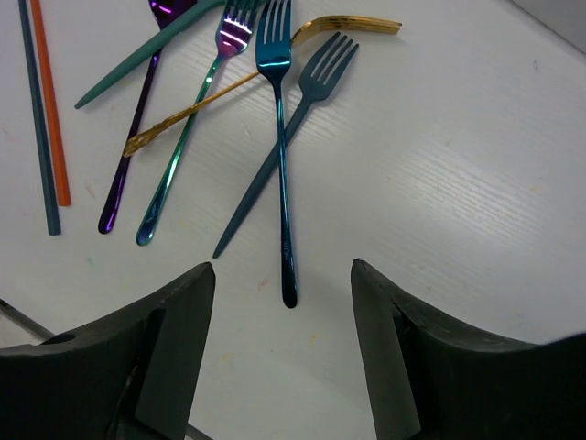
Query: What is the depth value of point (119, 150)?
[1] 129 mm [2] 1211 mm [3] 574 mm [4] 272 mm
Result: 4
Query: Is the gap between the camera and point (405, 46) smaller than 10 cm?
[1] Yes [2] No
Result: 2
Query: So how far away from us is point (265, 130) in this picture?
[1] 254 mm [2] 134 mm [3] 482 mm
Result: 1
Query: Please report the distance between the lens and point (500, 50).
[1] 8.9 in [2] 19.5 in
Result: 1
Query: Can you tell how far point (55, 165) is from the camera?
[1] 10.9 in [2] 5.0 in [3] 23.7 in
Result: 1
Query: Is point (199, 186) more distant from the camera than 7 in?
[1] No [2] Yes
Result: 2
